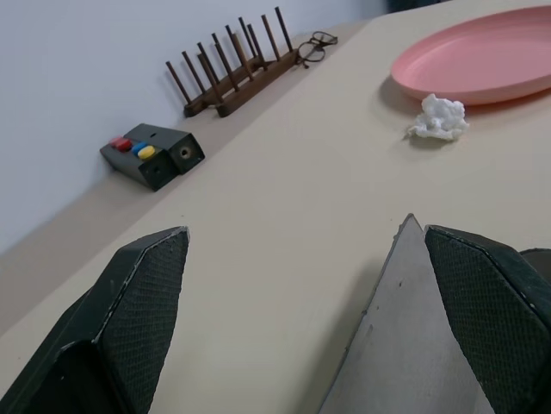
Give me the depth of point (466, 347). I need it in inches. 3.2 in
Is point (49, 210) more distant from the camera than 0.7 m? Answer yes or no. no
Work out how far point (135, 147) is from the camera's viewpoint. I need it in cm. 45.0 cm
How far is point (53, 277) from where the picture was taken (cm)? 36.1 cm
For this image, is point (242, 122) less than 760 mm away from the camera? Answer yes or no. yes
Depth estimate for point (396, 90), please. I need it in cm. 39.1 cm
